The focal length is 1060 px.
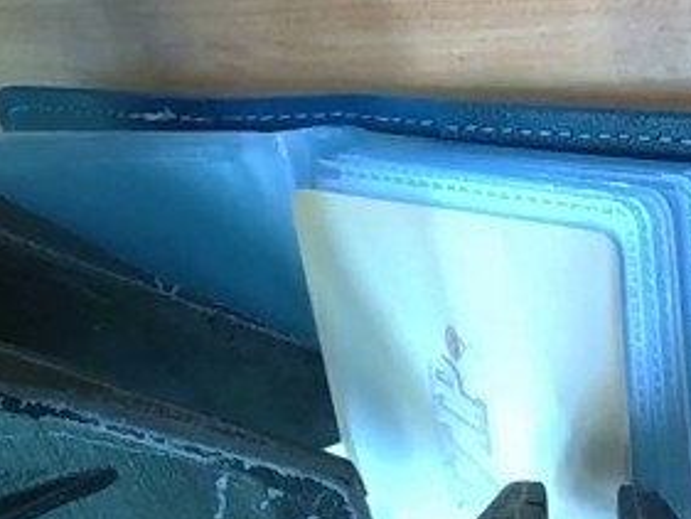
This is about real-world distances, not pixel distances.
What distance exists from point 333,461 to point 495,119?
0.182ft

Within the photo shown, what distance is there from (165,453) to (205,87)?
0.072 metres

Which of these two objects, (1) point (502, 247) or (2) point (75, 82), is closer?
(1) point (502, 247)

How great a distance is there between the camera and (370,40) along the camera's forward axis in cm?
16.6

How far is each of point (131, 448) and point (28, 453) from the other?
1.2 cm

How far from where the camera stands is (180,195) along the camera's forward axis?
0.191 m

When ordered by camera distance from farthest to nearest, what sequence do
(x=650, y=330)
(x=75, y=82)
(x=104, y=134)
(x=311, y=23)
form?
(x=75, y=82), (x=104, y=134), (x=311, y=23), (x=650, y=330)

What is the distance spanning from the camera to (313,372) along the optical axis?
0.181 m

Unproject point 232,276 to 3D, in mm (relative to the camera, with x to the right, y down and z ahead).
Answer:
(-18, 3, 193)

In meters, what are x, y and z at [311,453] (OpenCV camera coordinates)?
(-0.005, 0.029, 0.158)

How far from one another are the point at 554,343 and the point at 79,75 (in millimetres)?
117

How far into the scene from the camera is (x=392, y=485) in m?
0.178

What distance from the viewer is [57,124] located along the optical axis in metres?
0.221

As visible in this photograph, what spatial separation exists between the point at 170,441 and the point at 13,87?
0.110 meters

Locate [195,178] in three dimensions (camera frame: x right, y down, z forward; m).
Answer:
(-0.024, -0.013, 0.188)

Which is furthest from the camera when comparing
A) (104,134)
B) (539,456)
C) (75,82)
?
(75,82)

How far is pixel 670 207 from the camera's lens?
12.6cm

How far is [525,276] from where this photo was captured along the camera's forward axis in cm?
14.1

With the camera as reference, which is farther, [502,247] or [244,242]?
[244,242]

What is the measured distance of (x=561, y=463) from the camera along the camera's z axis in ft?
0.492

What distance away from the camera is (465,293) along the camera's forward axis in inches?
5.91

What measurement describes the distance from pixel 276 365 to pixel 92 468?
4.0 centimetres

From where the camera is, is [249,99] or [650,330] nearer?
[650,330]
